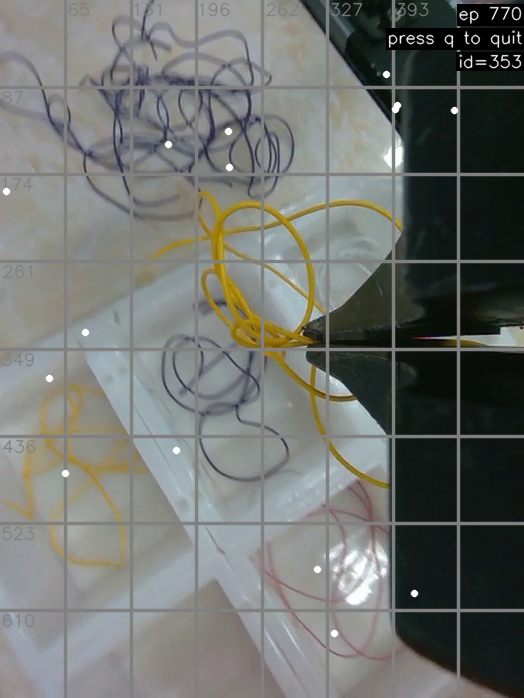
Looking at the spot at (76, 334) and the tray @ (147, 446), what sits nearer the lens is the tray @ (147, 446).
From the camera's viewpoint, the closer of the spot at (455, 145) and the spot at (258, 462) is the spot at (455, 145).
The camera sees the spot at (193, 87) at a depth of 38.9 centimetres.
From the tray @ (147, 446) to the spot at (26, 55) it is 37.0 centimetres.
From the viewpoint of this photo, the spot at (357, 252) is 36.9 centimetres away.
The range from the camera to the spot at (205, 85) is 39.1 centimetres.
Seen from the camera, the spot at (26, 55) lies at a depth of 37.7 centimetres.
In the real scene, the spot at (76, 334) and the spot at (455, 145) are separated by 30.7 centimetres, point to point.
